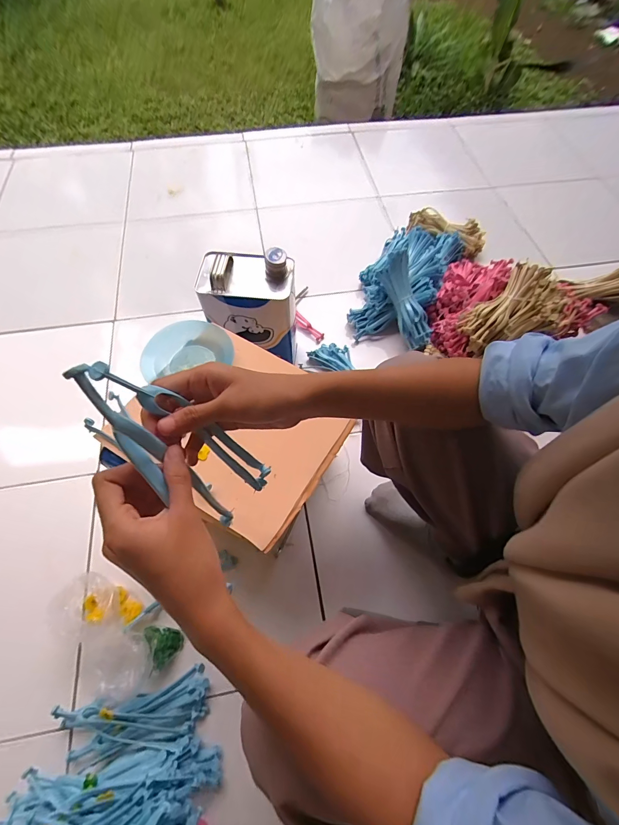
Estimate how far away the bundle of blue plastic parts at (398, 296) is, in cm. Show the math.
Opposite edges: (418, 226), (376, 336)
Physical size ≈ 29.5 cm
Apparent size = √((418 - 376)² + (336 - 226)²) = 118 px
Focal length ≈ 350 px
Depth = focal length · physical size / apparent size = 350 · 29.5 / 118 = 87.5 cm
